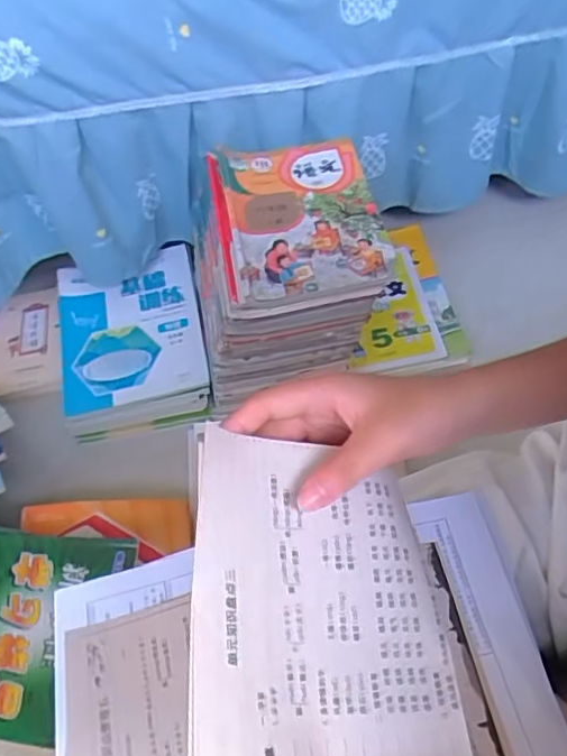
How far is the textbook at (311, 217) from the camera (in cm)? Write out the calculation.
Opposite edges: (218, 239), (378, 213)
Real span ~ 20.5 cm
Span in pixels = sqrt((378 - 218)**2 + (239 - 213)**2) = 162 px
Focal length ~ 630 px
Depth = focal length * real span / span in pixels = 630 * 20.5 / 162 = 79.7 cm
